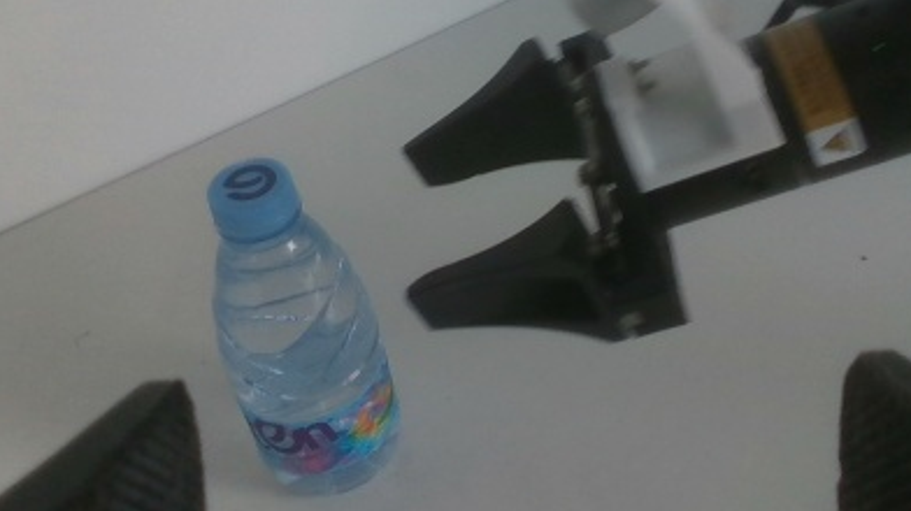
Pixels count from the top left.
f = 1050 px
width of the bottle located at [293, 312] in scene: 64 millimetres
